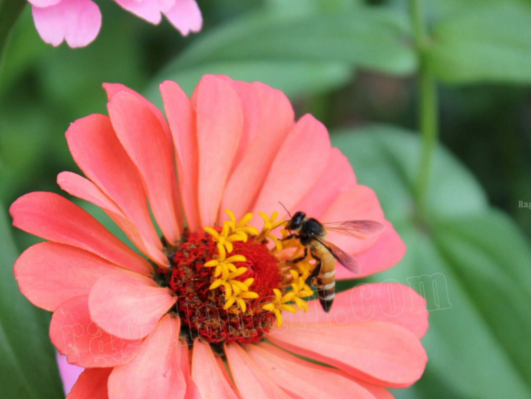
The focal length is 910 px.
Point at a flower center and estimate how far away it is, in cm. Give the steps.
Pixel: (236, 281)
Endpoints: (177, 295), (309, 262)
Apparent size = √((309 − 177)² + (295 − 262)²) = 136 px
True size ≈ 2.1 cm
Depth = focal length × true size / apparent size = 910 × 2.1 / 136 = 14.1 cm
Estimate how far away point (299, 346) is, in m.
0.137
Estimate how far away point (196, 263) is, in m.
0.138
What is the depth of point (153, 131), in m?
0.126
